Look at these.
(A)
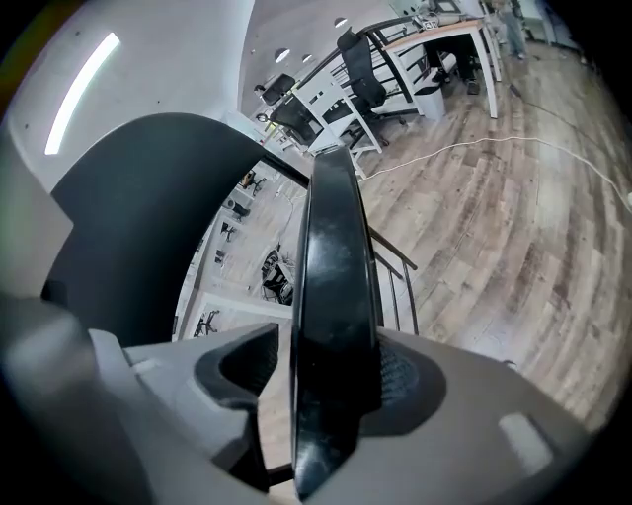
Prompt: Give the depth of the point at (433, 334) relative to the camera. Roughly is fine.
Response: It's about 51 centimetres away.

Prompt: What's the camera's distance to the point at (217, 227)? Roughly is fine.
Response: Maybe 101 centimetres.

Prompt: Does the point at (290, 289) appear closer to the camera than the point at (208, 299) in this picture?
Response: no

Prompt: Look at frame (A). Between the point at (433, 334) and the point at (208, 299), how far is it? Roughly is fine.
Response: I'd say 98 centimetres.

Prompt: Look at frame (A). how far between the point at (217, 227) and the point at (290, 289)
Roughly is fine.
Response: Roughly 77 centimetres.

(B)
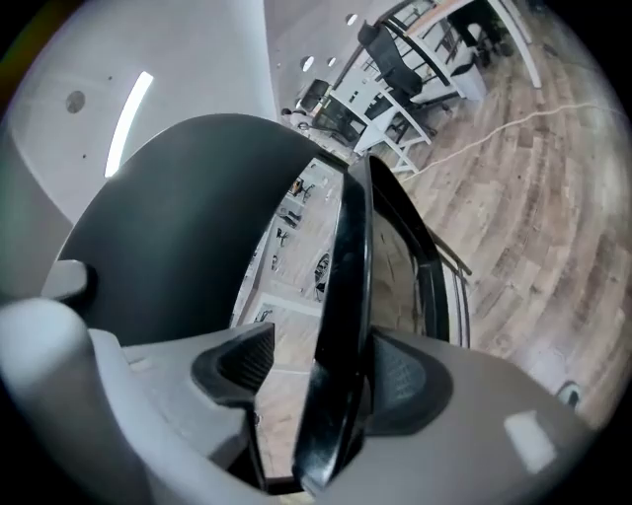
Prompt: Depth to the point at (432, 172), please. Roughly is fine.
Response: Estimated at 85 centimetres.

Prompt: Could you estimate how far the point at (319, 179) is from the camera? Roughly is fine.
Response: 346 centimetres.

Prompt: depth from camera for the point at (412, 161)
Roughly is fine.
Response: It's roughly 108 centimetres from the lens.

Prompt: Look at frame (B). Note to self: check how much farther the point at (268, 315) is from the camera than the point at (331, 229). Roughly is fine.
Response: About 111 centimetres further away.

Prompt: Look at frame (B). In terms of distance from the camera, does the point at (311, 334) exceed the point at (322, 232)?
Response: no

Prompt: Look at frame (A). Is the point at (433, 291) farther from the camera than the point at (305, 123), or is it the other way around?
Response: The point at (305, 123) is the farther one.

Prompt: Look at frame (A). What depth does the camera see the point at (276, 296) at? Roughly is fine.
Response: Its depth is about 132 centimetres.

